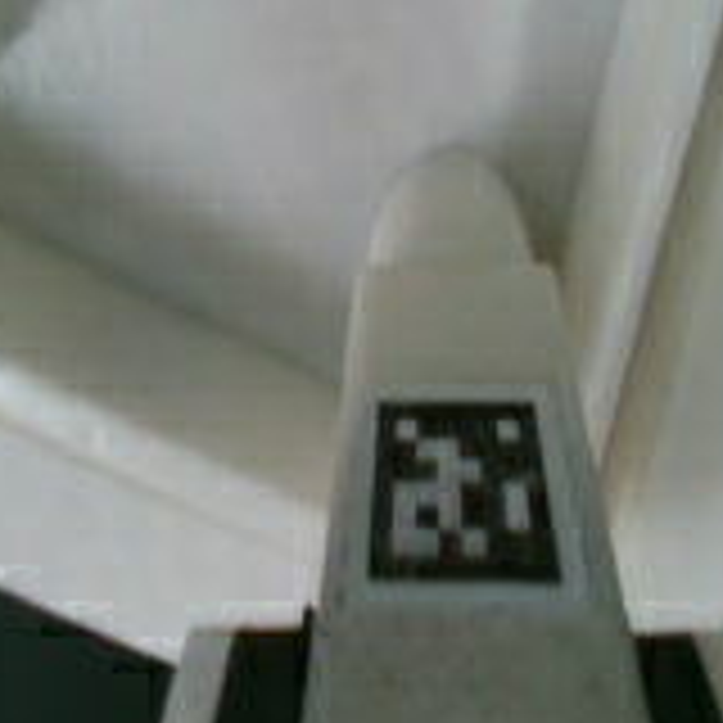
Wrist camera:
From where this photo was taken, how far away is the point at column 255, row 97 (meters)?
0.133 meters
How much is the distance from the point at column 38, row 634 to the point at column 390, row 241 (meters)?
0.104 meters
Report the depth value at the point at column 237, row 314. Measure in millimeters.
146 millimeters
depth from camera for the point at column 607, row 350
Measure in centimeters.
11.1 centimeters
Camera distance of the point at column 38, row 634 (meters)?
0.174 meters
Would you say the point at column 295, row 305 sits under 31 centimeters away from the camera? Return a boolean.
true
